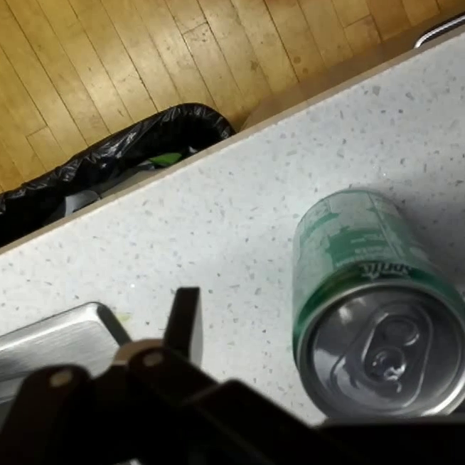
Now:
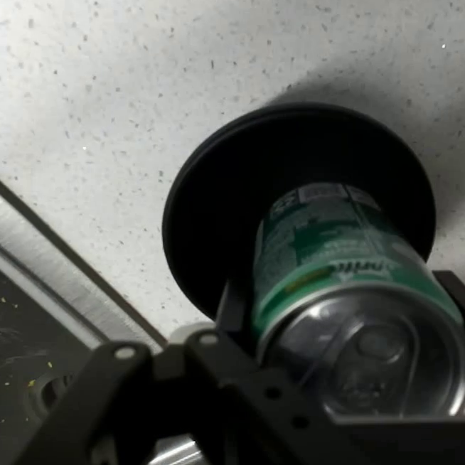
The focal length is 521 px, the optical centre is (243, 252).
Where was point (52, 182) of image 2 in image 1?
hidden
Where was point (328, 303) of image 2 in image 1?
moved
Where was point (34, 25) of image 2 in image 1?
[257, 293]
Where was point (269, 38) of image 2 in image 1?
hidden
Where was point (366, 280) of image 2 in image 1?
moved
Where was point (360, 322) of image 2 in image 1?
moved
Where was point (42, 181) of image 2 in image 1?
hidden
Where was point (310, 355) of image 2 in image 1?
moved
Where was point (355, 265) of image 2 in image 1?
moved
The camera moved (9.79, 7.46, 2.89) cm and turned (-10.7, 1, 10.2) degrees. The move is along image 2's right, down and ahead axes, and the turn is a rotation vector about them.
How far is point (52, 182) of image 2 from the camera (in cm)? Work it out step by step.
Same point in image 1: hidden, so can't triangulate
Estimated depth ≈ 28.4 cm
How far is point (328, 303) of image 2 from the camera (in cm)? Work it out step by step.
Same point in image 1: it moved, so can't triangulate
Estimated depth ≈ 12.4 cm
